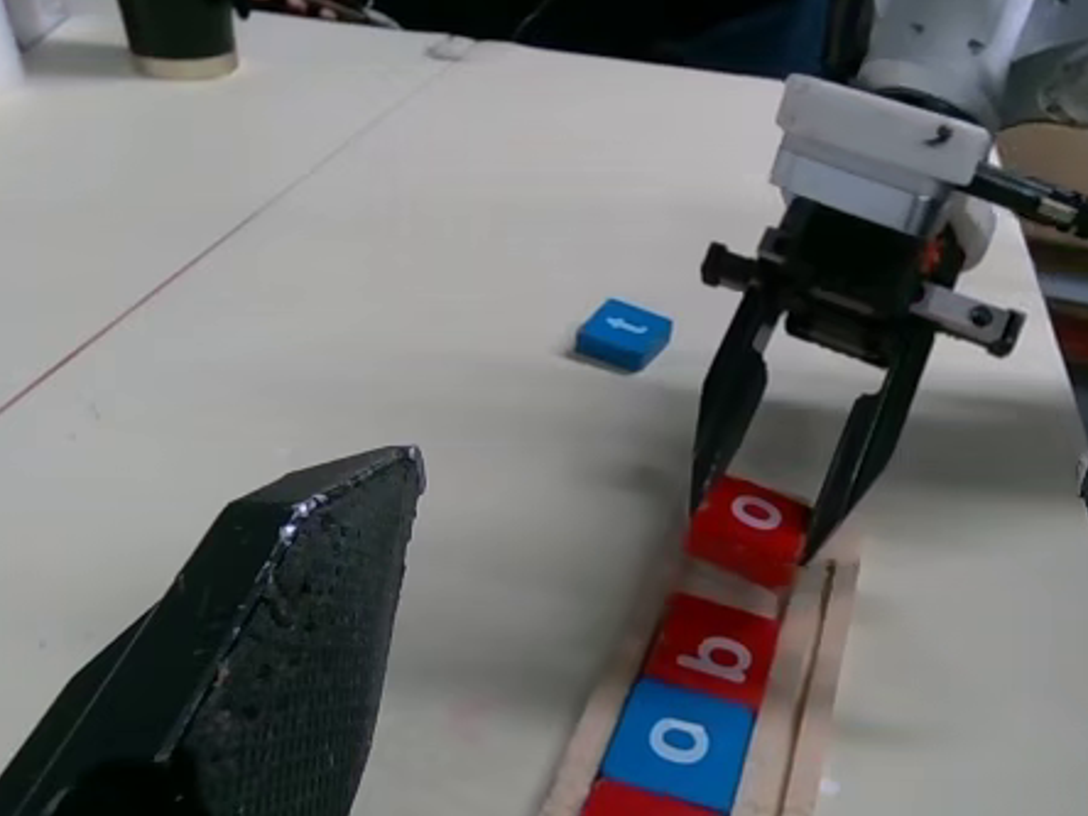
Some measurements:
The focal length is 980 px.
In reality, the small blue square tile at (x=677, y=746) is 1.2 inches wide.
Looking through the camera, the small blue square tile at (x=677, y=746) is about 9.3 inches away.
